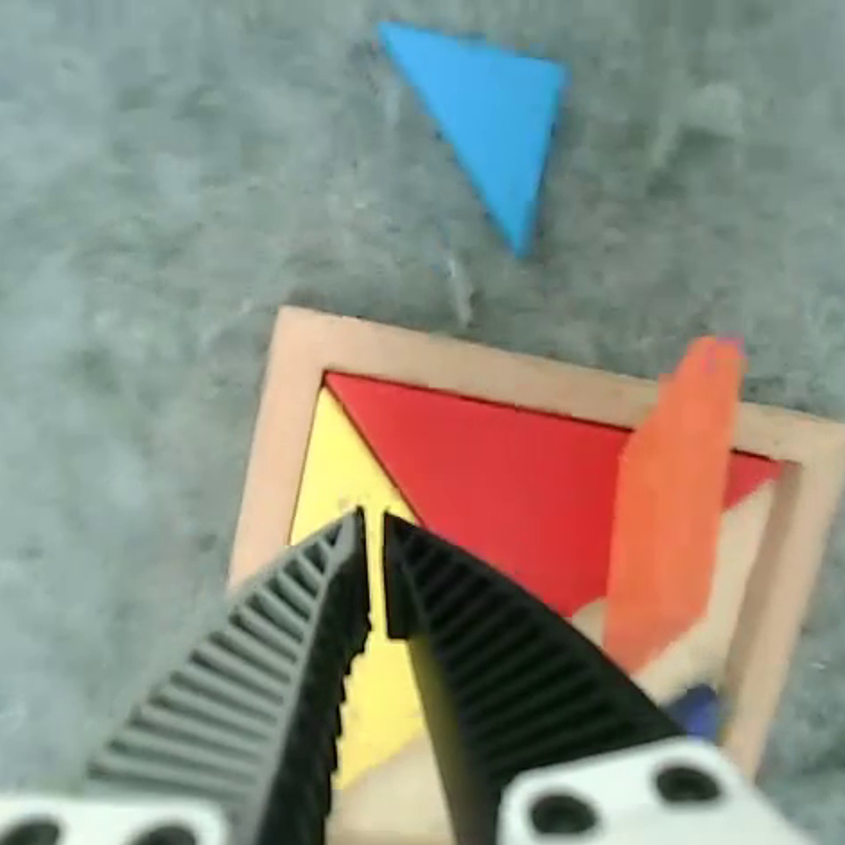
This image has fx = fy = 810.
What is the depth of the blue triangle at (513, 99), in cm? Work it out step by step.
Physical size ≈ 2.5 cm
Edges: (448, 142), (562, 68)
Apparent size = √((562 − 448)² + (142 − 68)²) = 136 px
Distance from the camera = focal length × physical size ÷ apparent size = 810 × 2.5 ÷ 136 = 14.9 cm
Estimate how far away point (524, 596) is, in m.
0.106
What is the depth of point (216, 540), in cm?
16.2
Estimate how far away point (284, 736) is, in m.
0.082
